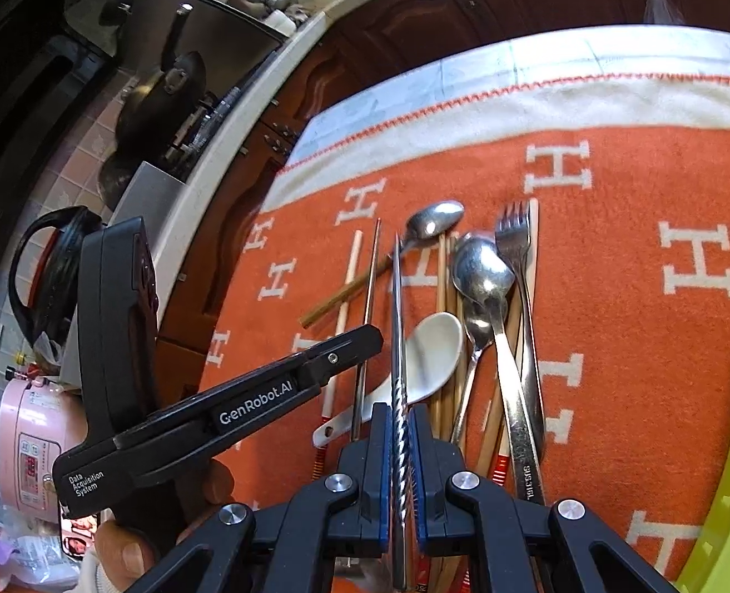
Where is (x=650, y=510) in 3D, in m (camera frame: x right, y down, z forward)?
(0.123, 0.090, 0.086)

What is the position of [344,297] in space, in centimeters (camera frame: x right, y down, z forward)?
(-1.5, 0.1, 25.6)

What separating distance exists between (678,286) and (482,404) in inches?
4.85

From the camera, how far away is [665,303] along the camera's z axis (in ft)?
0.390

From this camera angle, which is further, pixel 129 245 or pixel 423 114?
pixel 423 114

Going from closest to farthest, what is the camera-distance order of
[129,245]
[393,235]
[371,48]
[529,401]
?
[129,245] < [529,401] < [393,235] < [371,48]

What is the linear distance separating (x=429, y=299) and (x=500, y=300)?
0.177ft

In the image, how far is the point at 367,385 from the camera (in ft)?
0.711

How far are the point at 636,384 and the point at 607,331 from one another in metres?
0.031

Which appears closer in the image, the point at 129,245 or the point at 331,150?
the point at 129,245

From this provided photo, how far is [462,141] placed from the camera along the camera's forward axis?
0.254 m

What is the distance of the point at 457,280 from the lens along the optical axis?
194 millimetres

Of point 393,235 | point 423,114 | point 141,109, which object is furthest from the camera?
point 141,109

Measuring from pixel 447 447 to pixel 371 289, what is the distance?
6.38 inches

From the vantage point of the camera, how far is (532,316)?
164 mm

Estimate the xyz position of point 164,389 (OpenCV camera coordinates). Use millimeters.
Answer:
(-296, 127, 426)

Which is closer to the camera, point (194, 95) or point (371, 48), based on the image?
point (194, 95)

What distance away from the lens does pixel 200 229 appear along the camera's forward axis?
1.561ft

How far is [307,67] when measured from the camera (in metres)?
0.623

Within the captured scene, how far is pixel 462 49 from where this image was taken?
0.660 m

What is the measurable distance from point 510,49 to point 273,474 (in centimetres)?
47.9

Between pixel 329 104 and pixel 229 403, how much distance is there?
2.451 feet

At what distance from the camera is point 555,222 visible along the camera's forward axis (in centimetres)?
17.7
